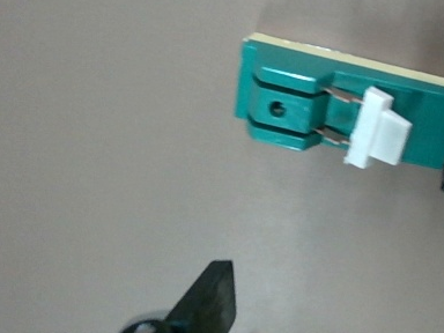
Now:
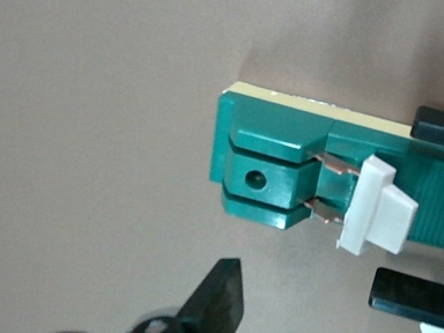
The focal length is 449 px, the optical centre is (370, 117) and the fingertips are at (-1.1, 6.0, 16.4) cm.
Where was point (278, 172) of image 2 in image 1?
[295, 102]
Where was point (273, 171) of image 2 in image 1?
[291, 101]
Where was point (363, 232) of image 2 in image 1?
[367, 149]
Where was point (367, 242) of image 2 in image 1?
[370, 157]
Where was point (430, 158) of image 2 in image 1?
[420, 90]
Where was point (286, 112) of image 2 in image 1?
[299, 55]
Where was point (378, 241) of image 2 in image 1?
[379, 156]
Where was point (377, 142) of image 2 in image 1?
[376, 78]
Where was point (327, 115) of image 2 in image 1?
[333, 58]
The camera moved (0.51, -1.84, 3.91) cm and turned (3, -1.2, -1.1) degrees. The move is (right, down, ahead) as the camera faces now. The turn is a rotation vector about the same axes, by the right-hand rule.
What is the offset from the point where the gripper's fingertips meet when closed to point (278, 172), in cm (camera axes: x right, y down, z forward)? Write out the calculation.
In image 1: (295, 102)
Lens distortion: small
With the camera's turn undone = (295, 102) rotated by (-3, 1.2, 1.1) degrees = (305, 124)
Disparity in y = 124 - 172 = -48 px
Pixels from centre = 124 - 117 = 7 px
Depth = (focal length · move down - pixels from centre · move ahead) / disparity = (449 · (-1.84) - 7 · 3.91) / (-48) = (-826.16 - 27.37) / (-48) = -853.53 / (-48) = 17.8 cm
Right of the camera = (x - centre x) · depth / focal length = (278 - 370) · 17.8 / 449 = -3.6 cm
Down from the camera = (y - centre y) · depth / focal length = (172 - 117) · 17.8 / 449 = 2.2 cm
Offset = (right, down, depth) - fingertips = (-3.6, 2.2, 17.8) - (-1.1, 6.0, 16.4) = (-2.5, -3.8, 1.4) cm
Would closing now pinch that exact spot? no
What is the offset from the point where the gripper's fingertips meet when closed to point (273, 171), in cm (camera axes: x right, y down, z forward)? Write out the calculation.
In image 1: (291, 101)
Lens distortion: small
With the camera's turn undone = (291, 101) rotated by (-3, 1.2, 1.1) degrees = (301, 123)
Disparity in y = 123 - 171 = -48 px
Pixels from centre = 123 - 117 = 6 px
Depth = (focal length · move down - pixels from centre · move ahead) / disparity = (449 · (-1.84) - 6 · 3.91) / (-48) = (-826.16 - 23.46) / (-48) = -849.62 / (-48) = 17.7 cm
Right of the camera = (x - centre x) · depth / focal length = (273 - 370) · 17.7 / 449 = -3.8 cm
Down from the camera = (y - centre y) · depth / focal length = (171 - 117) · 17.7 / 449 = 2.1 cm
Offset = (right, down, depth) - fingertips = (-3.8, 2.1, 17.7) - (-1.1, 6.0, 16.4) = (-2.7, -3.9, 1.3) cm
Would closing now pinch that exact spot? no
